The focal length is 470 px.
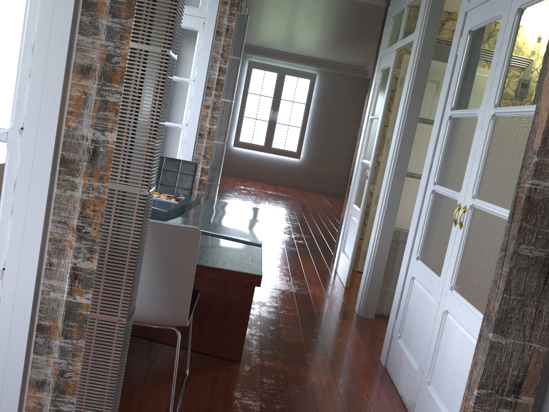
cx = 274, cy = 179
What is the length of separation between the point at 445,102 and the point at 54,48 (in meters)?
2.16

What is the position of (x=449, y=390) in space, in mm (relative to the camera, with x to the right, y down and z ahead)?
(787, 950, 2134)

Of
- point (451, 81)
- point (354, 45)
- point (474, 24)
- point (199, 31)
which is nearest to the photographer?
point (474, 24)

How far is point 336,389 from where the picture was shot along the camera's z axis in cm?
259

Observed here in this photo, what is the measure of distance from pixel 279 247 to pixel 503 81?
11.7 feet

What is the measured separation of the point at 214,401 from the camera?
2271 millimetres

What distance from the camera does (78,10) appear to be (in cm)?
135

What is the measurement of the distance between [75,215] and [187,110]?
3160 millimetres

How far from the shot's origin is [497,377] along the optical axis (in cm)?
139

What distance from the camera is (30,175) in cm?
138

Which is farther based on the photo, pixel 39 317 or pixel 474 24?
pixel 474 24

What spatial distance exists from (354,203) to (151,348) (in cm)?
263

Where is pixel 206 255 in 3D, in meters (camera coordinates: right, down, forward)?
(-0.33, 0.37, 2.32)

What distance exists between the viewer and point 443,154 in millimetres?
2710

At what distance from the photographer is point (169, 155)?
4850 mm

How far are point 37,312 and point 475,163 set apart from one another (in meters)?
1.93

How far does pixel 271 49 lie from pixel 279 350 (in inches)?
343

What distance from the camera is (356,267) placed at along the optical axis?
16.5 ft

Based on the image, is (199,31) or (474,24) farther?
(199,31)

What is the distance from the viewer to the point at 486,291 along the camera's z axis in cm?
199

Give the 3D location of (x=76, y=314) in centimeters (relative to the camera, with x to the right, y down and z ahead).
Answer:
(-59, 40, 143)

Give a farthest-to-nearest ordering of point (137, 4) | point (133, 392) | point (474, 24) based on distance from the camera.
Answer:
1. point (474, 24)
2. point (133, 392)
3. point (137, 4)

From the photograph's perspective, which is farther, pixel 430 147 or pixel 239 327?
pixel 430 147
